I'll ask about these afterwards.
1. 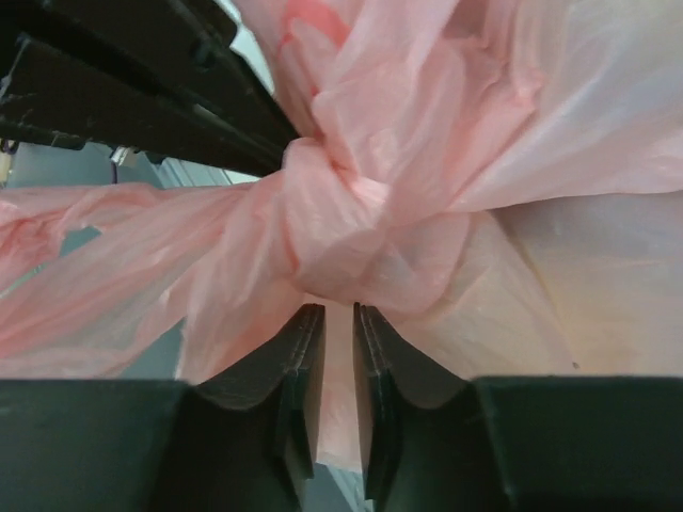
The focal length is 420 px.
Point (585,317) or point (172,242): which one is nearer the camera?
point (172,242)

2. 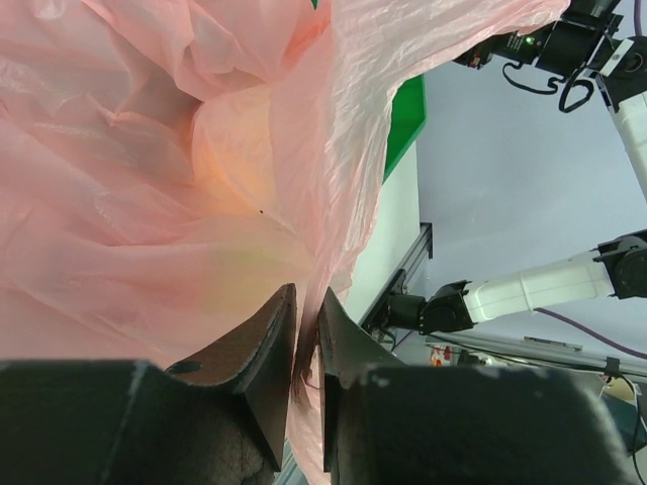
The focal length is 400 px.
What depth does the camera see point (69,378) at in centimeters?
3.3

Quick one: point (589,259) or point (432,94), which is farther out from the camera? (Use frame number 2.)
point (432,94)

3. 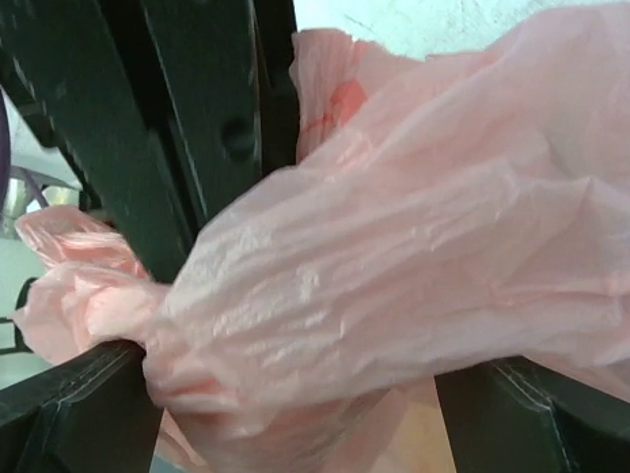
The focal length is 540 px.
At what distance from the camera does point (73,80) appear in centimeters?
10.8

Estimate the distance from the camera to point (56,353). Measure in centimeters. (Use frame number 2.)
20.3

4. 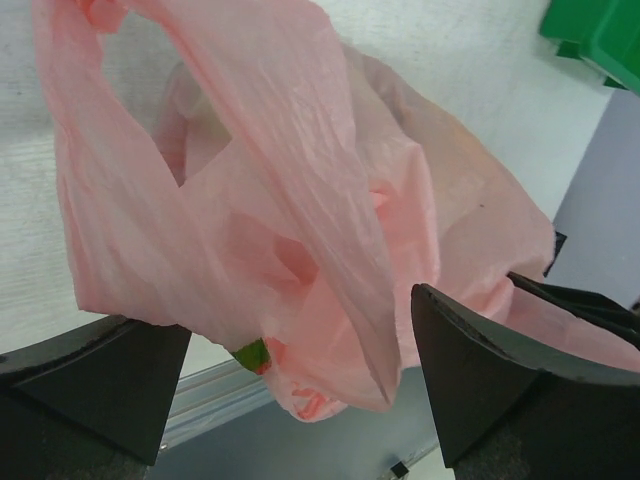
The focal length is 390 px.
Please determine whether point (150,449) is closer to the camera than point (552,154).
Yes.

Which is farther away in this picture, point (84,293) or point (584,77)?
point (584,77)

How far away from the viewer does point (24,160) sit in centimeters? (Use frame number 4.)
20.5

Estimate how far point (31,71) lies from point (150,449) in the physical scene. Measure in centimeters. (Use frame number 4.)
18.7

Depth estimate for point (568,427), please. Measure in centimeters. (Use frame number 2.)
3.0

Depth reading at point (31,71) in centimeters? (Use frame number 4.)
18.9

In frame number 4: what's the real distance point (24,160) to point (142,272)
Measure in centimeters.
16.1

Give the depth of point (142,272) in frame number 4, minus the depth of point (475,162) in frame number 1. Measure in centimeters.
-3.5

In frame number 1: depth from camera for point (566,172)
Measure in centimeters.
13.4

